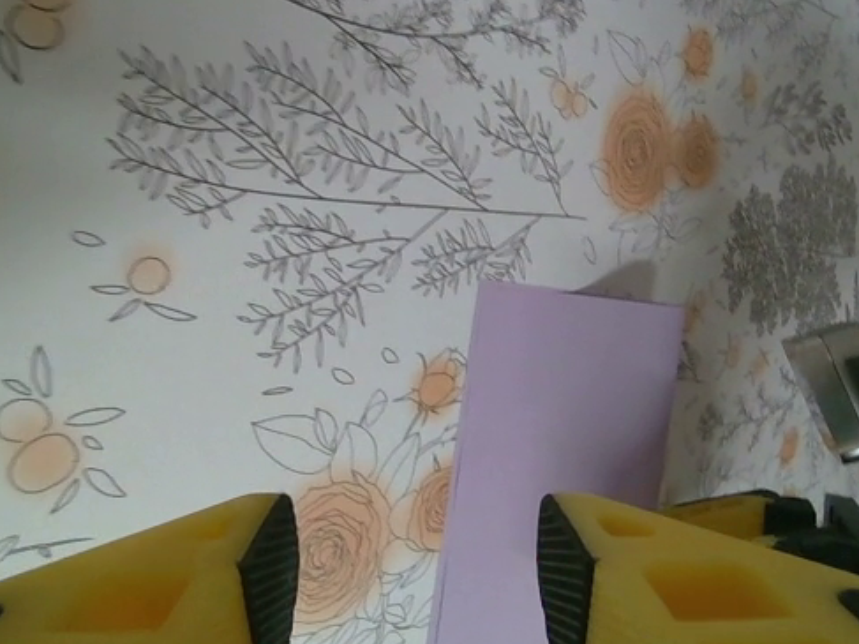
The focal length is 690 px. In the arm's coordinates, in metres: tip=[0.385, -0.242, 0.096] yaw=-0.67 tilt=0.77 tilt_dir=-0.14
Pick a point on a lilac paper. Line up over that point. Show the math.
Lilac paper: pixel (572, 373)
Spot straight below the gripper: (190, 405)
Gap right in the picture ≈ 0.136 m
Gap up in the picture ≈ -0.015 m, after correcting for the viewing angle (in raw pixels, the point is above the landing spot)
Picture right, in the arm's axes = (cos(yaw), sin(yaw)) = (cos(-0.67), sin(-0.67)) = (0.784, -0.621)
Picture up, in the arm's axes = (-sin(yaw), cos(yaw)) = (0.621, 0.784)
Move = gap right × picture right + gap up × picture up = 0.136 × (0.784, -0.621) + (-0.015) × (0.621, 0.784) = (0.097, -0.096) m
Goal = tip + move = (0.385, -0.242) + (0.097, -0.096) = (0.482, -0.338) m
Distance to move = √(0.097² + (-0.096)²) = 0.136 m
Lined up before the move (within 0.02 m)? 0.136 ≥ 0.02, so no
